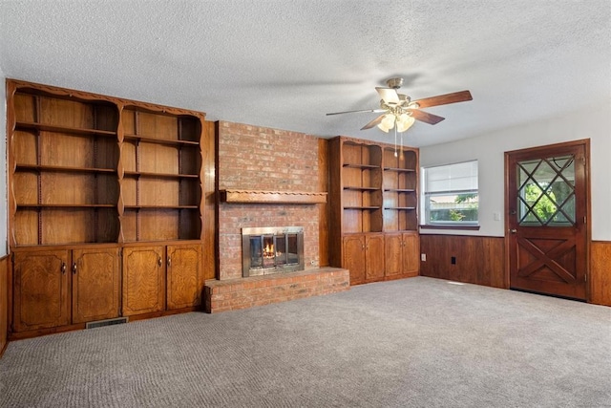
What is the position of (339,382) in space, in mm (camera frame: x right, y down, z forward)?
(238, 1252, 2439)

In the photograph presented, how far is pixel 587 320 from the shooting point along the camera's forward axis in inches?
149

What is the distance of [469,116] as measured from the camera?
465 cm

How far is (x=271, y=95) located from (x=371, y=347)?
2.74 meters

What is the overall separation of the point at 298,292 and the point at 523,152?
395 cm

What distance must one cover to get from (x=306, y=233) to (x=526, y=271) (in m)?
3.35

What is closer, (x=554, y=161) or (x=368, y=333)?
(x=368, y=333)

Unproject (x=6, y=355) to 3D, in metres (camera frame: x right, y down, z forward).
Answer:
(-2.55, 1.29, 2.96)

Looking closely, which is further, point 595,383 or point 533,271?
point 533,271

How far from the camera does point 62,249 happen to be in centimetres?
356

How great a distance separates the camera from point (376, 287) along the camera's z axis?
5.67 m

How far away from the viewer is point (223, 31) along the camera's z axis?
2.48 m

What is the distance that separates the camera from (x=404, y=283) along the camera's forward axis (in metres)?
5.96

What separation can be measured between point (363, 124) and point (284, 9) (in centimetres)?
302

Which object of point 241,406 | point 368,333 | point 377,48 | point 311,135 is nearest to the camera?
point 241,406

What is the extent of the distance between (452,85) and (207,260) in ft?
12.1

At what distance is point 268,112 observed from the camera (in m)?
4.45

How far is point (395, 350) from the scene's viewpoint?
3012 mm

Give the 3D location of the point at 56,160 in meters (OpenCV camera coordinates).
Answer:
(-2.73, -0.48, 3.82)

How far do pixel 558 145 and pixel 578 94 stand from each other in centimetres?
118

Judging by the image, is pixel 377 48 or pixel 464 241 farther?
pixel 464 241

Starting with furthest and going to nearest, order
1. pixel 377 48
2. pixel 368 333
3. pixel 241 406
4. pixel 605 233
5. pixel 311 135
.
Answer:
pixel 311 135, pixel 605 233, pixel 368 333, pixel 377 48, pixel 241 406

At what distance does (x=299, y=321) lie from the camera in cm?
385
